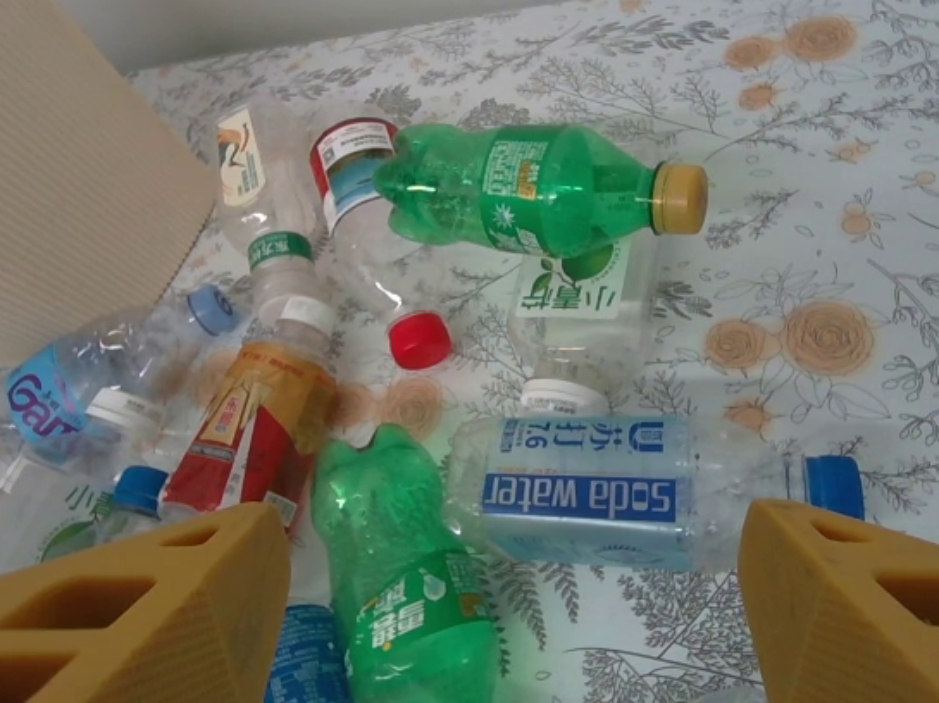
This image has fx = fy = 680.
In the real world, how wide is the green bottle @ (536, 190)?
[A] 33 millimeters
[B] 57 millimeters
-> B
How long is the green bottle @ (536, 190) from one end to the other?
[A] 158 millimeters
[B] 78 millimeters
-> A
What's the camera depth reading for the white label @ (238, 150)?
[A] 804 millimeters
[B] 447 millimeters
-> B
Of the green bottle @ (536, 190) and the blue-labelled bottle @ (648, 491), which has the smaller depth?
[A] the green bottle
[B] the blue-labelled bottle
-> B
